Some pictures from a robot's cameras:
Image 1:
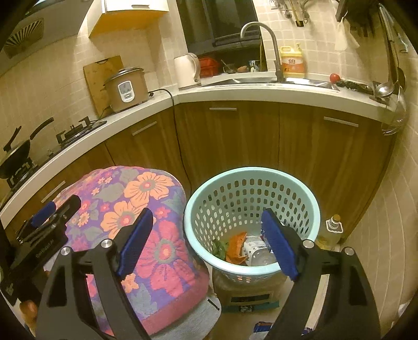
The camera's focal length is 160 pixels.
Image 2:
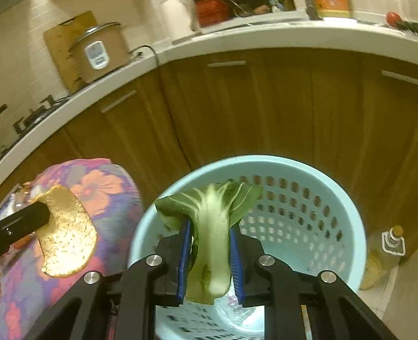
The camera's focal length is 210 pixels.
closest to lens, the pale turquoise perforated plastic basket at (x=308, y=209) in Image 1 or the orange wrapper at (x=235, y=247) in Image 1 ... the pale turquoise perforated plastic basket
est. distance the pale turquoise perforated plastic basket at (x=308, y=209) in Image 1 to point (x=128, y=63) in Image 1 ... 1.435 m
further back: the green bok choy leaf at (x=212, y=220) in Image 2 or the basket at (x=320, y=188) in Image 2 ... the basket
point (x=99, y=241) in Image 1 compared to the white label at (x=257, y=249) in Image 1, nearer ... point (x=99, y=241) in Image 1
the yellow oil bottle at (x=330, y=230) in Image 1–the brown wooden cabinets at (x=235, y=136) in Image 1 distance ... 0.624 m
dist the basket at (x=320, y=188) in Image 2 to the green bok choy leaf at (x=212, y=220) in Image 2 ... 0.187 m
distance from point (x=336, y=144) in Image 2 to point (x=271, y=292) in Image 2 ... 0.536 m
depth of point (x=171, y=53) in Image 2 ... 0.643 m
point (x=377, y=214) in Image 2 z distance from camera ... 0.478 m
